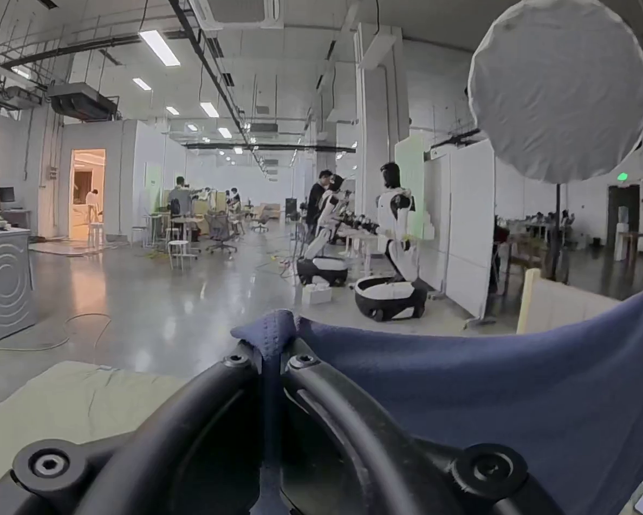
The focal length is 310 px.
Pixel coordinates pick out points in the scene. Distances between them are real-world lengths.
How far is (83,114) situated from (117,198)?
6.998 ft

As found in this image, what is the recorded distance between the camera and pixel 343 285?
13.611 ft

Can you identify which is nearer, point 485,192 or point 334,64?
point 485,192

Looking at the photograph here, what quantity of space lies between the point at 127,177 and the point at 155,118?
1822mm

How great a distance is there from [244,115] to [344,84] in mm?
2848

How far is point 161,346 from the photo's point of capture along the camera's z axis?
87.10 inches

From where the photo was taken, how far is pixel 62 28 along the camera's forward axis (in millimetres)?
3661

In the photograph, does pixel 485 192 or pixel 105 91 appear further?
pixel 105 91

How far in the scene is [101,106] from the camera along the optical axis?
4945 mm

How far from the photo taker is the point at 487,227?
8.969 feet

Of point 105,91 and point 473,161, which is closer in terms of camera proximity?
point 473,161

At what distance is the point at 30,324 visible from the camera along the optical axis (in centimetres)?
176.4

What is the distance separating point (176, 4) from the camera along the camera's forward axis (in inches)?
100.91

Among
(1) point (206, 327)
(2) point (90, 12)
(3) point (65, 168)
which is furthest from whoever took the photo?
(3) point (65, 168)

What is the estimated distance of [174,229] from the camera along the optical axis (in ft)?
18.128

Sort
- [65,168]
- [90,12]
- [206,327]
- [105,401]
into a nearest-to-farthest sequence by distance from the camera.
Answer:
[105,401]
[206,327]
[90,12]
[65,168]

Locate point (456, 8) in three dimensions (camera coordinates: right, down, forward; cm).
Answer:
(287.2, -455.7, 429.0)

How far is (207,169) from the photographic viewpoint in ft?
22.521

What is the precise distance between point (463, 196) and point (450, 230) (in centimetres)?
49.5

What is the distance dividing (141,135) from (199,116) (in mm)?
1653

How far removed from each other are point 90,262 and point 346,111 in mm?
6529

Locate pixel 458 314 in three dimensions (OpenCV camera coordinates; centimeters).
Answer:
(144.1, 62.6, 308.0)

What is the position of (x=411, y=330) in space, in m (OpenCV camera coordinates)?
(0.842, 0.684, 2.778)
